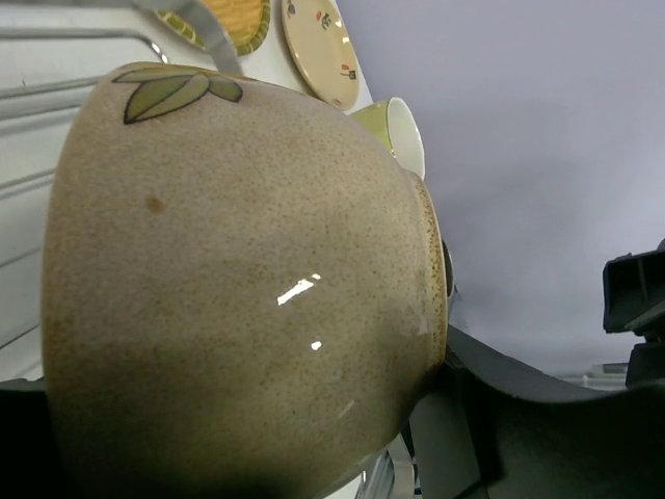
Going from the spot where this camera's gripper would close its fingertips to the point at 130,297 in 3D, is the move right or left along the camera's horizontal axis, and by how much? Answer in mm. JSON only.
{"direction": "left", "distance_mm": 21}

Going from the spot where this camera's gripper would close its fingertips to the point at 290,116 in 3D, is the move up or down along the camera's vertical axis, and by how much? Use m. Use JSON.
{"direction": "up", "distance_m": 0.042}

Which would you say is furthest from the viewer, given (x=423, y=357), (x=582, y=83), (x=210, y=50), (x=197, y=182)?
(x=582, y=83)

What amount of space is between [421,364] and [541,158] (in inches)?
24.23

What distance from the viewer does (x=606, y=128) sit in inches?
21.50

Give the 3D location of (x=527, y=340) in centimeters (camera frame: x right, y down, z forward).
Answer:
(37.7, 16.9, 77.5)

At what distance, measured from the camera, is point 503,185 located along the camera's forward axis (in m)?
0.641

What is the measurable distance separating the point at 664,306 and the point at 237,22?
0.388 metres

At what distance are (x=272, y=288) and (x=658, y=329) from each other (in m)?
0.364

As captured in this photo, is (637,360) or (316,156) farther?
(637,360)

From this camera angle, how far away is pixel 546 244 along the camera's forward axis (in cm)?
66.3

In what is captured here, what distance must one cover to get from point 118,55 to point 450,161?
51.3 cm

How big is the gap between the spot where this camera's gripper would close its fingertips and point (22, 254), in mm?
156

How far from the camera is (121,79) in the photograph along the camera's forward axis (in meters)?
0.072

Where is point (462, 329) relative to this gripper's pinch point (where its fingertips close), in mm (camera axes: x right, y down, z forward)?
(264, 133, 646)

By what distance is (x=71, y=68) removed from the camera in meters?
0.234

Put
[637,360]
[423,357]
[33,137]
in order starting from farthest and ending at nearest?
[637,360]
[33,137]
[423,357]

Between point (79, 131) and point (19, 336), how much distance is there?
18.2 centimetres

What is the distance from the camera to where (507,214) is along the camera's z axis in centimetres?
66.2

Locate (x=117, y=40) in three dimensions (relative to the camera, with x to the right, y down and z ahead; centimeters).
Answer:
(-14.0, -13.9, 26.3)

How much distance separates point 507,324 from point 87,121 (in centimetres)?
82.0

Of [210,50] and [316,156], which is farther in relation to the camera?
[210,50]

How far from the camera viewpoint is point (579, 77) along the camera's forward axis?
52.9 cm

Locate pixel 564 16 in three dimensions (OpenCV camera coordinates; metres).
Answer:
(0.292, -0.295, 0.503)

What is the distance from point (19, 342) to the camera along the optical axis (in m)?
0.192

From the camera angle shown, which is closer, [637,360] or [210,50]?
[210,50]

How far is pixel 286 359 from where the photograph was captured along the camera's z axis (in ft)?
0.199
